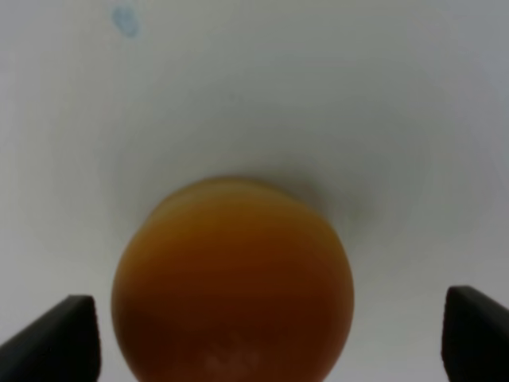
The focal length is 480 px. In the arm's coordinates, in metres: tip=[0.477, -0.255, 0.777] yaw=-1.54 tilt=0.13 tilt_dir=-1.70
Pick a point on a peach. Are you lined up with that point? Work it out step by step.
Peach: pixel (232, 278)
Spot straight below the gripper: (272, 315)
Offset right in the image ≈ -0.010 m
Offset up in the image ≈ 0.008 m
Image right, in the arm's axes = (cos(yaw), sin(yaw)) = (cos(-1.54), sin(-1.54)) = (0.031, -1.000)
Image up, in the arm's axes = (-sin(yaw), cos(yaw)) = (1.000, 0.031)
Move = offset right × image right + offset up × image up = -0.010 × (0.031, -1.000) + 0.008 × (1.000, 0.031) = (0.008, 0.010) m
Target = tip + move = (0.477, -0.255) + (0.008, 0.010) = (0.485, -0.245) m
Distance to move = √(0.008² + 0.010²) = 0.013 m
Lined up (within 0.02 m)? 0.013 < 0.02, so yes
